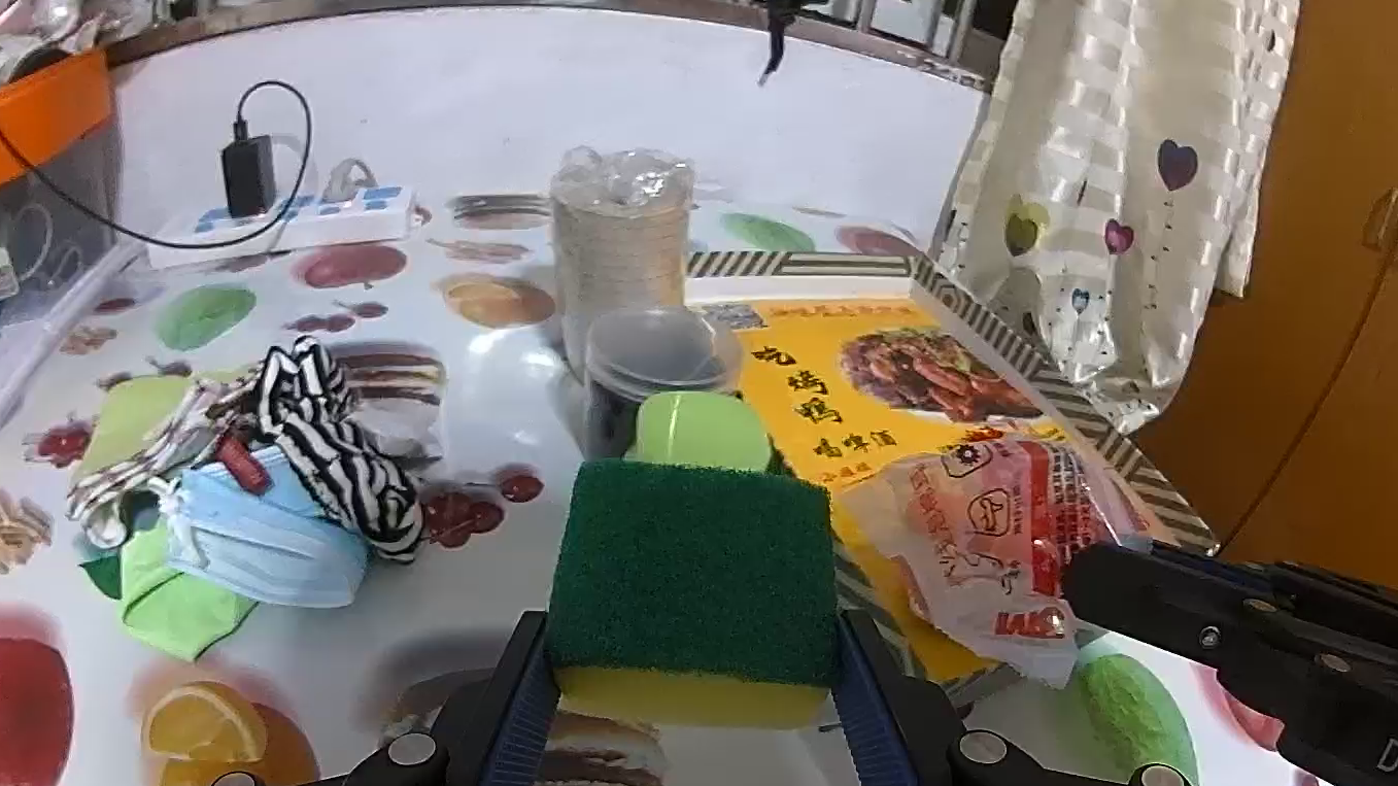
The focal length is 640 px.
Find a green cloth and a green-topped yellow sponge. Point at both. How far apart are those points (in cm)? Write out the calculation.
Green cloth: pixel (180, 614), depth ≈ 17.5 cm
Green-topped yellow sponge: pixel (695, 581), depth ≈ 11.5 cm
Gap in the image plane ≈ 19.5 cm
Depth gap = 17.5 − 11.5 = 6.0 cm
Straight-line distance = √(gap in the image plane² + depth gap²) = √(19.5² + 6.0²) = 20.4 cm
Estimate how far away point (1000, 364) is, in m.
0.41
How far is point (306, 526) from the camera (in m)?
0.19
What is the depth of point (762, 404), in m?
0.34
